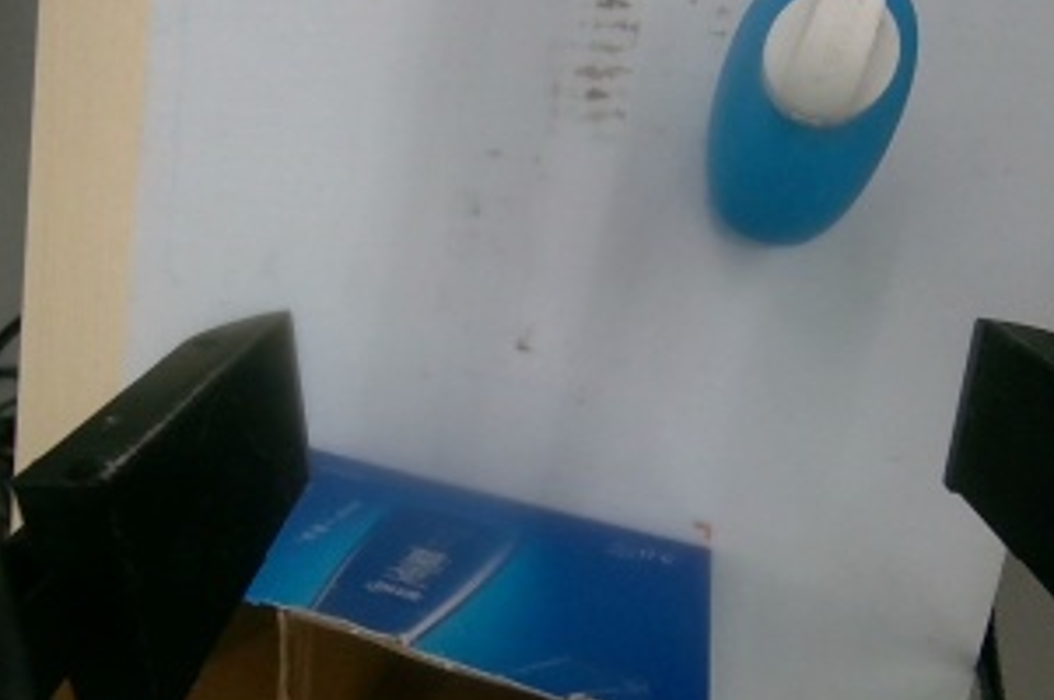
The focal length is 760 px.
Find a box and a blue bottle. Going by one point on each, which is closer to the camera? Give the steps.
Box: at (495, 621), depth ≈ 28.7 cm
Blue bottle: at (821, 61), depth ≈ 18.6 cm
Depths: 18.6 < 28.7
Closer to the camera: blue bottle
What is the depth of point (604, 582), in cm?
33.8
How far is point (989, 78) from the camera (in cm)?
34.9
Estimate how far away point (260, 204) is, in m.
0.428
